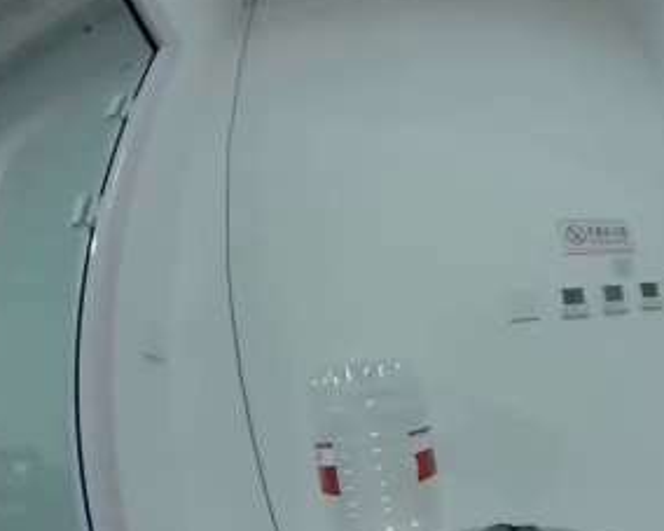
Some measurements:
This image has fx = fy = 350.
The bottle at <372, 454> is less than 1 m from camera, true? Yes.
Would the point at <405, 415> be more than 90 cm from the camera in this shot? No.
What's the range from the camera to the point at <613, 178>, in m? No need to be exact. Around 0.97 m.
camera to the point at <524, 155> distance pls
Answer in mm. Around 1065 mm.
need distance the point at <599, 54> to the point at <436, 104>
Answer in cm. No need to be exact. Around 86 cm.
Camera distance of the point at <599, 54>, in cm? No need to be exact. Around 124 cm.
